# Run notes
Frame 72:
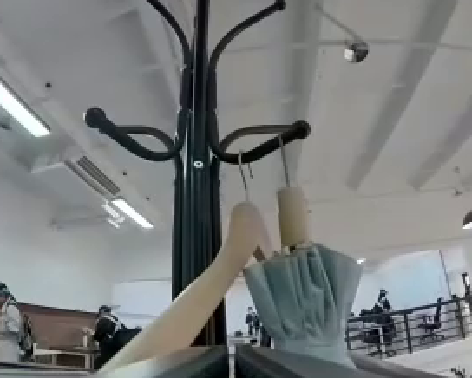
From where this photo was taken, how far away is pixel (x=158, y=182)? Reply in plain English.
The depth of pixel (x=158, y=182) is 4.2 metres.
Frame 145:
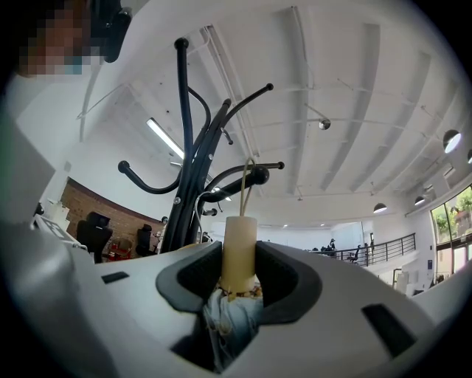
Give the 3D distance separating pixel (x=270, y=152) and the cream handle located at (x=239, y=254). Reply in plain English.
The distance from pixel (x=270, y=152) to the cream handle located at (x=239, y=254) is 3.1 metres.
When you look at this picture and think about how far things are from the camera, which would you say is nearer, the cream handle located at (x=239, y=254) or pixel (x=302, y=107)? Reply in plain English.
Depth-wise, of the cream handle located at (x=239, y=254) and pixel (x=302, y=107), the nearer is the cream handle located at (x=239, y=254).
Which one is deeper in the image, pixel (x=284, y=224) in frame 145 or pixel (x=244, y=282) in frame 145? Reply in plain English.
Given pixel (x=244, y=282) in frame 145 and pixel (x=284, y=224) in frame 145, the farther one from the lens is pixel (x=284, y=224) in frame 145.
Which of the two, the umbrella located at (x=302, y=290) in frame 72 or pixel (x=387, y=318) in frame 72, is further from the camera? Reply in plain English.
Comparing the umbrella located at (x=302, y=290) in frame 72 with pixel (x=387, y=318) in frame 72, the object at greater depth is pixel (x=387, y=318) in frame 72.
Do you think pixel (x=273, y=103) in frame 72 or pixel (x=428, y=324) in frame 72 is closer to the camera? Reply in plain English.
The nearer to the camera, of pixel (x=273, y=103) in frame 72 and pixel (x=428, y=324) in frame 72, is pixel (x=273, y=103) in frame 72.
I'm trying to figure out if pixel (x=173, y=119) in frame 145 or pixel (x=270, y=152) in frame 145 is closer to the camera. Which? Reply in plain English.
Of pixel (x=173, y=119) in frame 145 and pixel (x=270, y=152) in frame 145, the camera is closer to pixel (x=173, y=119) in frame 145.
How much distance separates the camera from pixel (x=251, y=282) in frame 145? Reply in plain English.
The camera's distance to pixel (x=251, y=282) in frame 145 comes out to 0.1 metres.
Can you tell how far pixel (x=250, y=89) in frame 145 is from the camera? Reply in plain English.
In camera coordinates, pixel (x=250, y=89) in frame 145 has a depth of 1.6 metres.
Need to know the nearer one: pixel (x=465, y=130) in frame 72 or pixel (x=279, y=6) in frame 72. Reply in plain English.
Between pixel (x=465, y=130) in frame 72 and pixel (x=279, y=6) in frame 72, the one more in the foreground is pixel (x=279, y=6) in frame 72.
